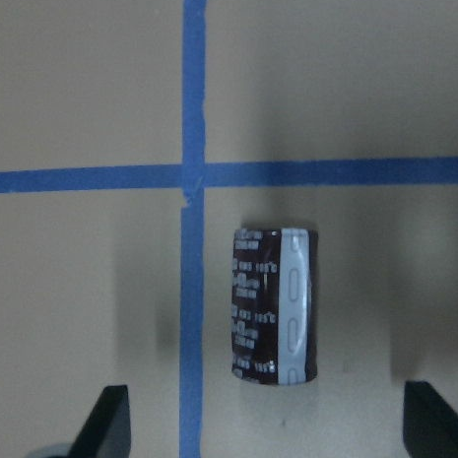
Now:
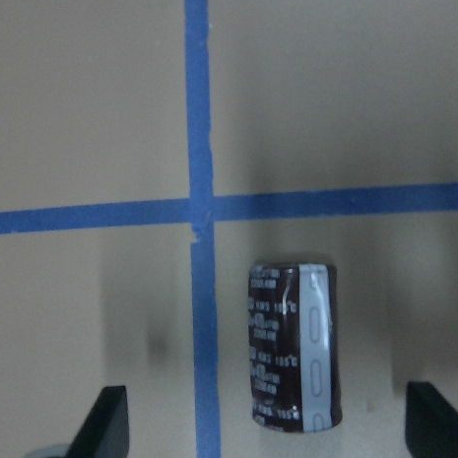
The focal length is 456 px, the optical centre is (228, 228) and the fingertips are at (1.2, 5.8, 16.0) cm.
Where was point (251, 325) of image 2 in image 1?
[234, 285]
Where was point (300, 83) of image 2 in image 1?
[294, 56]
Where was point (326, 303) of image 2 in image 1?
[306, 265]
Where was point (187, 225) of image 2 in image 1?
[179, 189]
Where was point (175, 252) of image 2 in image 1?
[166, 216]
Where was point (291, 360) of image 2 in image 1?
[270, 317]
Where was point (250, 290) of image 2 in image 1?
[235, 251]
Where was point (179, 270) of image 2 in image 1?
[169, 233]
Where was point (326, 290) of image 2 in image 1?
[307, 252]
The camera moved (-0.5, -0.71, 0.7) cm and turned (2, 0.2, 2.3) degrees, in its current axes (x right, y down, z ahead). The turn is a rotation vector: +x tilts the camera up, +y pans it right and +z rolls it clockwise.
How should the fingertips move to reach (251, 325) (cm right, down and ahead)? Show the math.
Same point in image 1: (234, 285)
Lens distortion: small
Corrected for the turn = (234, 285) rotated by (-2, -0.2, -2.3) degrees = (235, 301)
Shift in y = 301 - 325 = -24 px
Pixels from centre = 301 - 228 = 73 px
Depth = (focal length × move down - pixels from centre × move ahead) / shift = (456 × (-0.71) - 73 × 0.7) / (-24) = (-323.76 - 51.1) / (-24) = -374.86 / (-24) = 15.6 cm
Right of the camera = (x - centre x) × depth / focal length = (251 - 228) × 15.6 / 456 = 0.8 cm
Down from the camera = (y - centre y) × depth / focal length = (325 - 228) × 15.6 / 456 = 3.3 cm
From the fingertips = (right, down, depth) - fingertips = (0.8, 3.3, 15.6) - (1.2, 5.8, 16.0) = (-0.4, -2.5, -0.4) cm
Is that point where the fingertips would close? no
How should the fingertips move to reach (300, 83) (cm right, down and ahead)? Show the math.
Same point in image 1: (294, 56)
Lens distortion: small
Corrected for the turn = (294, 56) rotated by (-2, -0.2, -2.3) degrees = (285, 72)
Shift in x = 285 - 300 = -15 px
Pixels from centre = 285 - 228 = 57 px
Depth = (focal length × move right - pixels from centre × move ahead) / shift = (456 × (-0.5) - 57 × 0.7) / (-15) = (-228 - 39.9) / (-15) = -267.9 / (-15) = 17.9 cm
Right of the camera = (x - centre x) × depth / focal length = (300 - 228) × 17.9 / 456 = 2.8 cm
Down from the camera = (y - centre y) × depth / focal length = (83 - 228) × 17.9 / 456 = -5.7 cm
From the fingertips = (right, down, depth) - fingertips = (2.8, -5.7, 17.9) - (1.2, 5.8, 16.0) = (1.6, -11.5, 1.9) cm
Is that point where the fingertips would close? no
